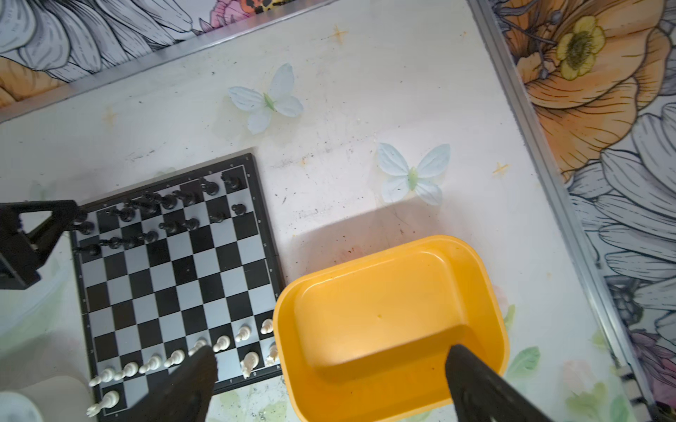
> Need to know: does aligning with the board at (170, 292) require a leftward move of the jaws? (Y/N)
Y
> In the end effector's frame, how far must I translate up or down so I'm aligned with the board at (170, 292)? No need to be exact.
down: 14 centimetres
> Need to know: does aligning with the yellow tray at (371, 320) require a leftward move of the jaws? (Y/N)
N
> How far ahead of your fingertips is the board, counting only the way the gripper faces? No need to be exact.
19 centimetres
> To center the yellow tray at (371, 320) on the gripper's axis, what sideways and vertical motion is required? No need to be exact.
right: 6 centimetres and down: 17 centimetres
